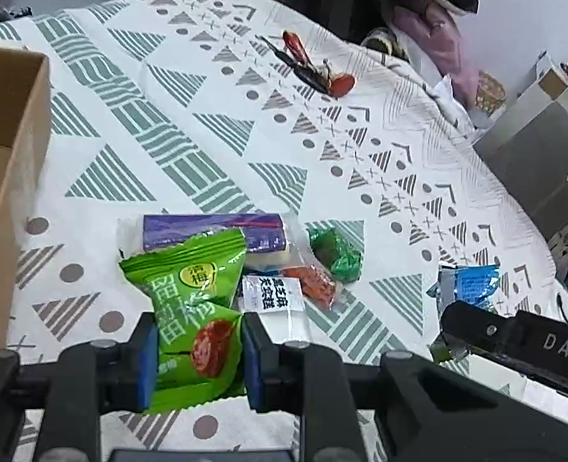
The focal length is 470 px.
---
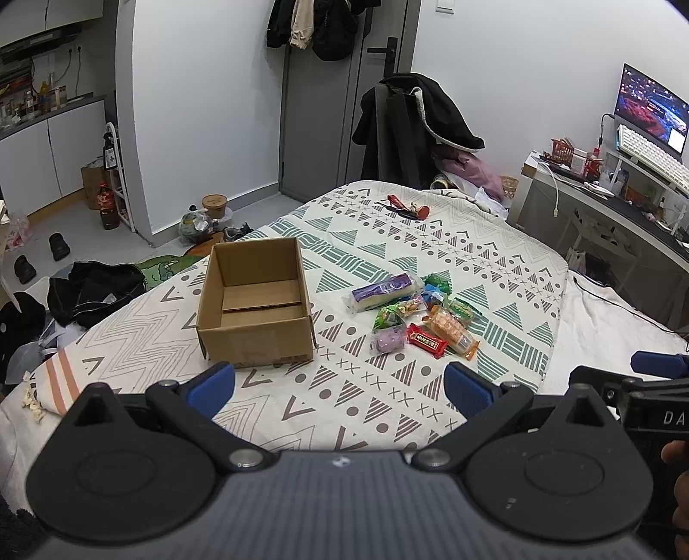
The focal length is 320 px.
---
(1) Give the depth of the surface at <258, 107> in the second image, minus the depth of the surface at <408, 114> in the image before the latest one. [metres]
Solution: 0.863 m
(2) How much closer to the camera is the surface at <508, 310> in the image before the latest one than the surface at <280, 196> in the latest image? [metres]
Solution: 1.476 m
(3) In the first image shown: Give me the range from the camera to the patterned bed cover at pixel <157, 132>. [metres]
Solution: Approximately 0.434 m
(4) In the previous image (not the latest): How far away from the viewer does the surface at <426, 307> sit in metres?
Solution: Approximately 0.456 m
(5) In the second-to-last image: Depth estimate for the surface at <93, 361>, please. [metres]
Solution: Approximately 0.088 m
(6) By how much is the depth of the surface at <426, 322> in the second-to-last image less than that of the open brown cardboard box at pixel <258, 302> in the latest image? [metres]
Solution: 0.119 m
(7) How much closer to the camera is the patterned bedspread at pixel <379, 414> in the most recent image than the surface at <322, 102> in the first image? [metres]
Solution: 0.227 m
